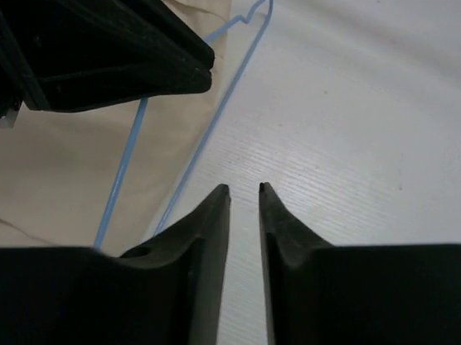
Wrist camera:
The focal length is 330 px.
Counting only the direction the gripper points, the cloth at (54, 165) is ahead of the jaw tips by 6.2 cm.
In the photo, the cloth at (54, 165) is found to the left of the gripper.
